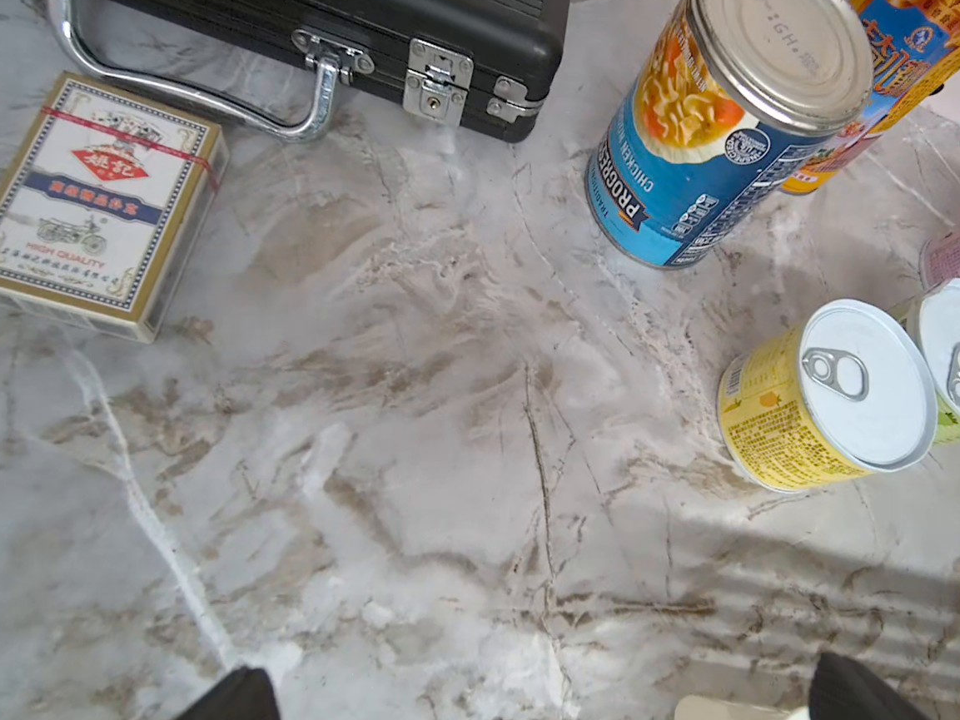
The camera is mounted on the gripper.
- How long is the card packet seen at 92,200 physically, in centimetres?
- roughly 9.0 cm
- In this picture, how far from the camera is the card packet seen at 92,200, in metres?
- roughly 0.211 m
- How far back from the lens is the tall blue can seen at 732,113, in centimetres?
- roughly 21.6 cm
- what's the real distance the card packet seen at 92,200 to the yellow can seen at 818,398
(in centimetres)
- roughly 29.7 cm
